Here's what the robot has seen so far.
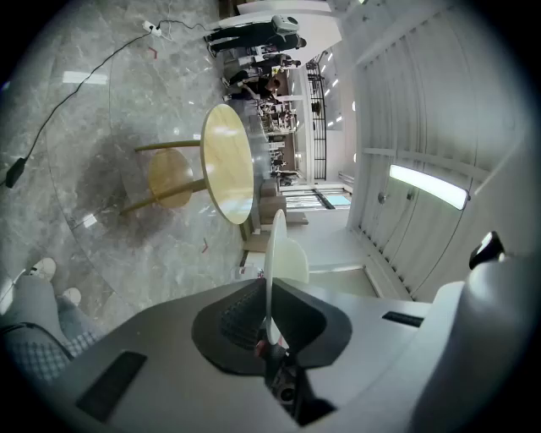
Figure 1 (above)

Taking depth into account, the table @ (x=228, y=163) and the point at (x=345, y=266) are 2.59 m apart.
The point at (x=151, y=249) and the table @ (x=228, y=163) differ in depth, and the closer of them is the table @ (x=228, y=163).
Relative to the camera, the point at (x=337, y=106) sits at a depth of 4.88 m.
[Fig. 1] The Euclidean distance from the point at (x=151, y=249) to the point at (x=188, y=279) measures 0.50 m.
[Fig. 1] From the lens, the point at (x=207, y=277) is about 1.32 m away.
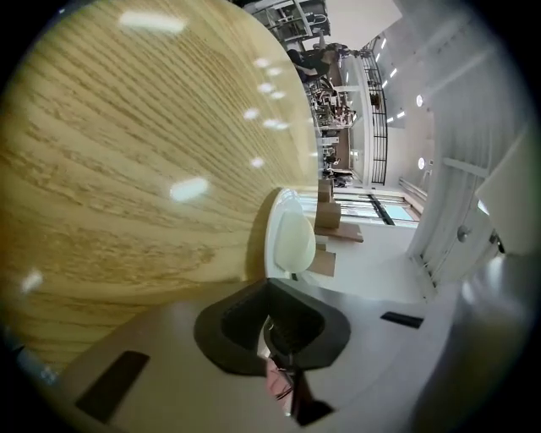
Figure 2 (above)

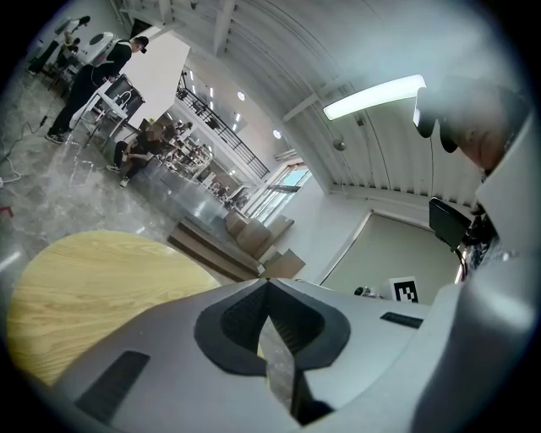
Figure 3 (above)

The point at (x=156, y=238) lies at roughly 1.22 m from the camera.
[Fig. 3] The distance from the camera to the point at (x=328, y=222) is 2.36 m.
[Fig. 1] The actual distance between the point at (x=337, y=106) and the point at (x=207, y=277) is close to 8.54 m.
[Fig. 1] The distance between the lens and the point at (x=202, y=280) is 1.22 m.
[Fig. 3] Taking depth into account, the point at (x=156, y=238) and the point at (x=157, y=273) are 1.40 m apart.
